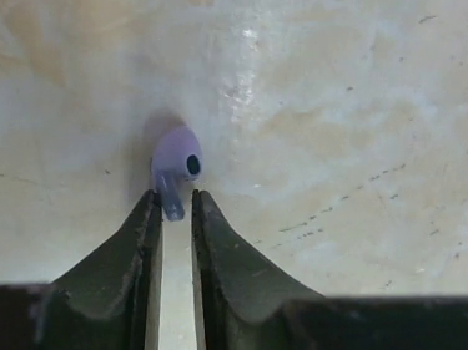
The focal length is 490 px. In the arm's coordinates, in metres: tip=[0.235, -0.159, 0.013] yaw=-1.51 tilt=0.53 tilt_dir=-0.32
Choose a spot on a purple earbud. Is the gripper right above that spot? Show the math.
Purple earbud: pixel (176, 158)
Spot straight below the gripper: (177, 202)
Gap right in the image ≈ 0.001 m
Gap up in the image ≈ 0.014 m
Image right, in the arm's axes = (cos(yaw), sin(yaw)) = (cos(-1.51), sin(-1.51)) = (0.061, -0.998)
Image up, in the arm's axes = (-sin(yaw), cos(yaw)) = (0.998, 0.061)
Move = gap right · image right + gap up · image up = 0.001 · (0.061, -0.998) + 0.014 · (0.998, 0.061) = (0.014, 0.000) m
Goal = tip + move = (0.235, -0.159) + (0.014, 0.000) = (0.249, -0.159) m
Length of the move = √(0.014² + 0.000²) = 0.014 m
Lined up (within 0.02 m)? 0.014 < 0.02, so yes
